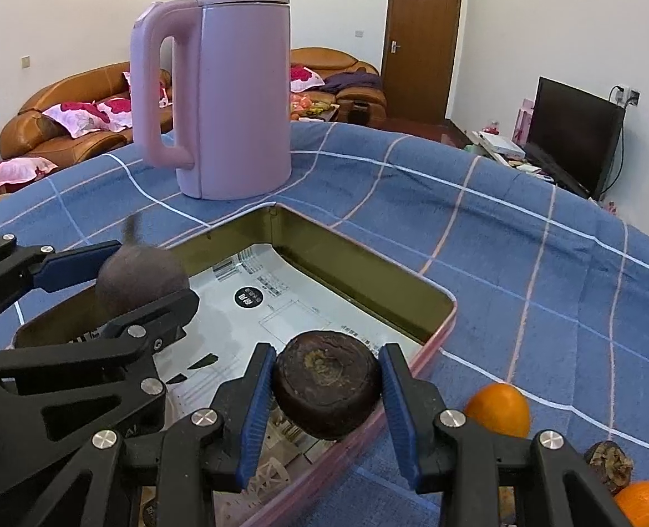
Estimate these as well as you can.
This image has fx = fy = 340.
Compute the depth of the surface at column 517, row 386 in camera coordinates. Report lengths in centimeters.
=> Its depth is about 17.5 centimetres.
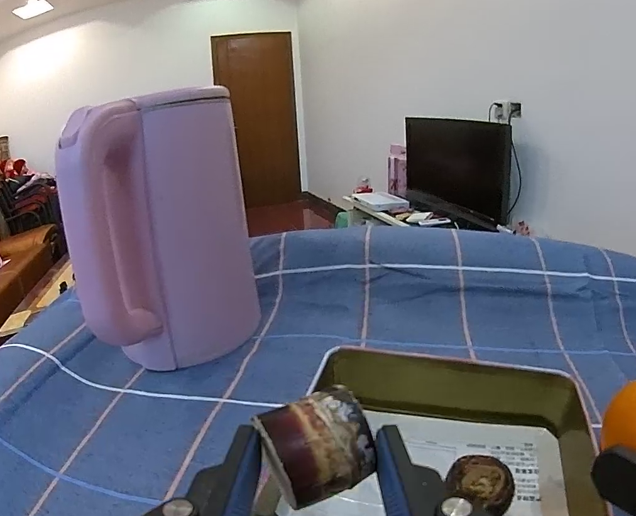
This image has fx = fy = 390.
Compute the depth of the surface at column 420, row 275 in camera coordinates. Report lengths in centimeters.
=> Its depth is about 35.3 centimetres.
